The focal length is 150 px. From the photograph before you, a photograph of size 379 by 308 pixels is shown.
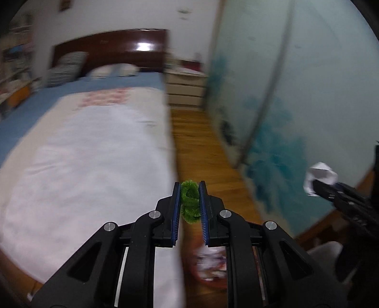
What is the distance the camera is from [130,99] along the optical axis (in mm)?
783

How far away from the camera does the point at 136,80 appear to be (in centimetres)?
122.3

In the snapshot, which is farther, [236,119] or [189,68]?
[189,68]

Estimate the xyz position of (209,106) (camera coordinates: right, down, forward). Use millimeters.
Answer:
(251, -600, 1779)

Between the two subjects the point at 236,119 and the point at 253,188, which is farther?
the point at 236,119

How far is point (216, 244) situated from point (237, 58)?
1447mm

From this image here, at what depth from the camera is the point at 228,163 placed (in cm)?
123.3

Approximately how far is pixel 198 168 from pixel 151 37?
1687mm

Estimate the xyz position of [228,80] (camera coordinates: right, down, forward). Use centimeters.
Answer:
(38.1, -72.5, 128.5)

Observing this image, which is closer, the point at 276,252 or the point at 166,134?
the point at 276,252

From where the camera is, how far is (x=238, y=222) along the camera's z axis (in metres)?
0.069

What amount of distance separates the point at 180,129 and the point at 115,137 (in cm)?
106.2

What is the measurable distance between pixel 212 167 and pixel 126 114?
78.3 cm

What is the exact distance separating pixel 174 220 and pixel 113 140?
0.474m

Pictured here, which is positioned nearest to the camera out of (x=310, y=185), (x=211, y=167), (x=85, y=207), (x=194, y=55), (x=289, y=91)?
(x=310, y=185)

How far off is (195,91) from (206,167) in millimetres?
1056

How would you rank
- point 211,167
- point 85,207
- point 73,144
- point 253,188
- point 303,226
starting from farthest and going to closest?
point 211,167
point 253,188
point 303,226
point 73,144
point 85,207

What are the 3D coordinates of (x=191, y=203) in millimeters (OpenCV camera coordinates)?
(1, 35, 102)

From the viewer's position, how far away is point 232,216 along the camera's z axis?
0.243 ft

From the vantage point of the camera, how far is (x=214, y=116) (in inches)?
64.60

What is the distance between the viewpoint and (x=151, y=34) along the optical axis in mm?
1365

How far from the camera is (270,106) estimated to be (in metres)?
0.795

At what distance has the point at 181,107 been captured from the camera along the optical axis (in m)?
1.832
